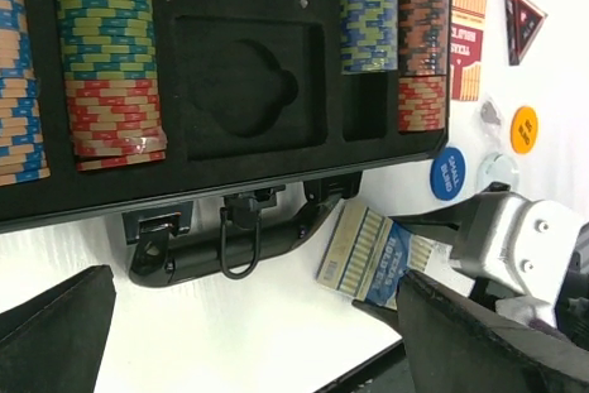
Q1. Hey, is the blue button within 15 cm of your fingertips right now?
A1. No

